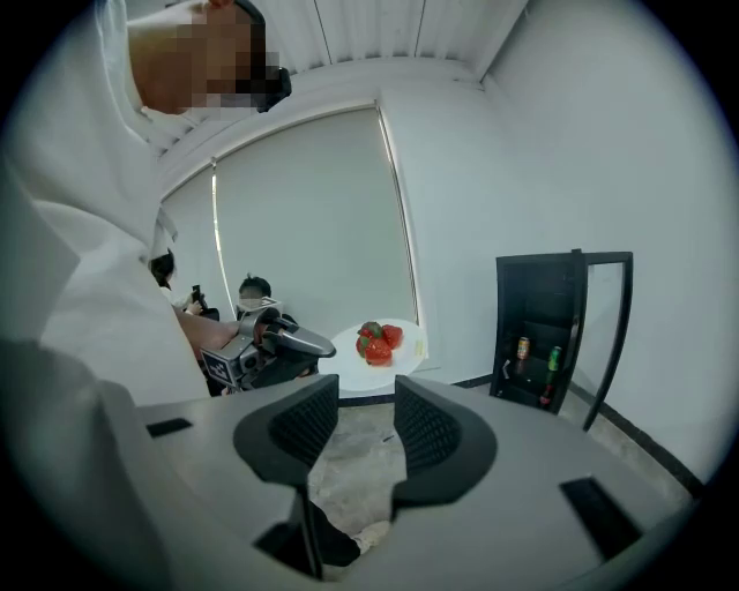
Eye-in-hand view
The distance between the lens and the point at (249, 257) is 1.4 metres.
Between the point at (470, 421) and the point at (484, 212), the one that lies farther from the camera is the point at (484, 212).
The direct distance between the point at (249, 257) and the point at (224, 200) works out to 0.7 metres.
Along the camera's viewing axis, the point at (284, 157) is 1.3 metres out.
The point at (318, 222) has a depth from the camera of 1.3 metres.
